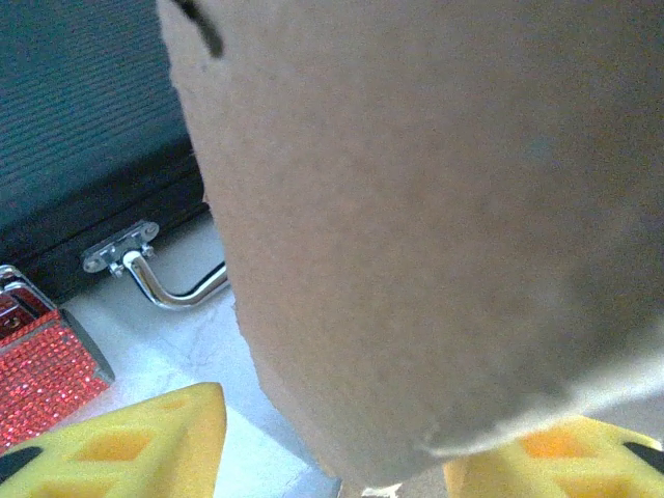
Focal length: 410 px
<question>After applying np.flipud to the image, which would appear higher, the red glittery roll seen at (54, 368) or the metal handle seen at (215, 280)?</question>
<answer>the red glittery roll</answer>
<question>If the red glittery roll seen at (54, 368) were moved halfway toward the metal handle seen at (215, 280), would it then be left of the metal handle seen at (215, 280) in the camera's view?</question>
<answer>yes</answer>
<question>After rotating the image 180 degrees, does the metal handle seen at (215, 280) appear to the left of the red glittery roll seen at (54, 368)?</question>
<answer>yes</answer>
